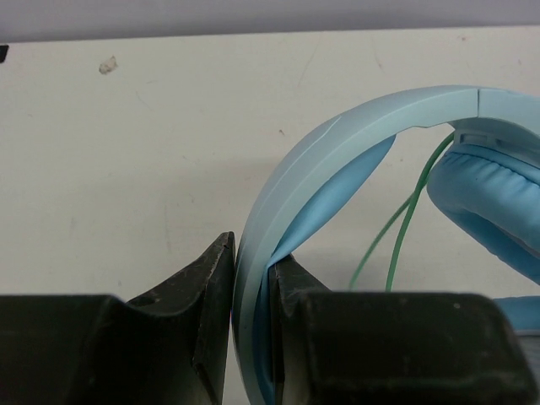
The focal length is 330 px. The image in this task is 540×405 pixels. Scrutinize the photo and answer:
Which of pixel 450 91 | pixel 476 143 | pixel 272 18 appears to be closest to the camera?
pixel 450 91

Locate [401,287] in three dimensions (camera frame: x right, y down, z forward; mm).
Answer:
(146, 87, 351)

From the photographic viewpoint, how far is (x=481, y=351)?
3.4 cm

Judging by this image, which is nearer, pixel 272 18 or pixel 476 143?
pixel 476 143

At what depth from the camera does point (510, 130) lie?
120 millimetres

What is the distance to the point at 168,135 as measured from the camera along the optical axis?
422 mm

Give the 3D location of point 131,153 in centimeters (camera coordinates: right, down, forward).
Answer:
(-16.6, -6.5, 41.4)

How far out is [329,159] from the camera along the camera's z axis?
0.11 m

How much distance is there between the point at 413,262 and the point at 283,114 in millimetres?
238

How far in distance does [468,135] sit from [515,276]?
0.978 ft

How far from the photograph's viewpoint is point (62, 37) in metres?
0.49

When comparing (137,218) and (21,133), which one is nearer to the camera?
(137,218)

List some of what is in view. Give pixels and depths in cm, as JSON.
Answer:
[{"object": "headband", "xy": [354, 127], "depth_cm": 11.0}]

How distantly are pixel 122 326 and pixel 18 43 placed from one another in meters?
0.61

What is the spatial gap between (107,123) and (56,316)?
1.477 feet

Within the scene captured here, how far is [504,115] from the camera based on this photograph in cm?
11.1

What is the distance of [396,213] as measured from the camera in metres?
0.38

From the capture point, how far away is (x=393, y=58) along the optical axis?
45.6cm
